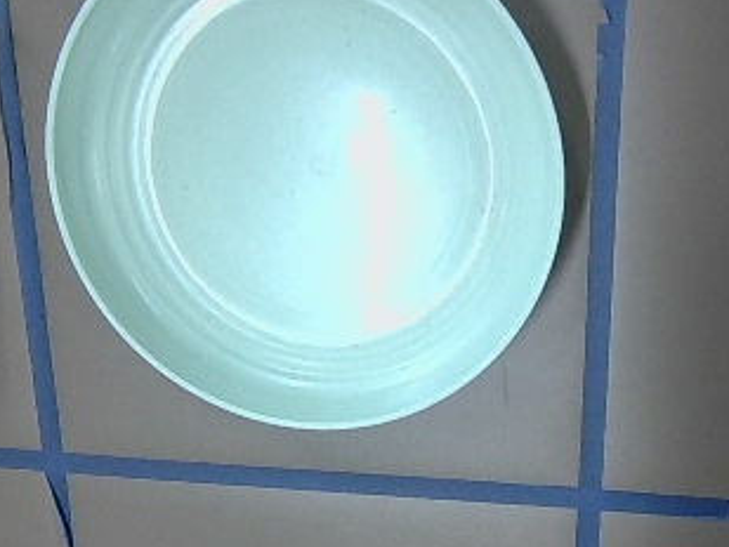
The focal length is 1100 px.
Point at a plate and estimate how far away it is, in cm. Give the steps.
Position in the image: (307, 145)
Endpoints: (48, 161), (562, 161)
Size in pixels = 562 − 48 = 514 px
Actual size ≈ 19.5 cm
Distance = focal length × actual size ÷ size in pixels = 1100 × 19.5 ÷ 514 = 41.7 cm
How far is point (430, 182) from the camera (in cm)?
41.8
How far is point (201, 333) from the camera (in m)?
0.444
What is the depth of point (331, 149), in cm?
41.9
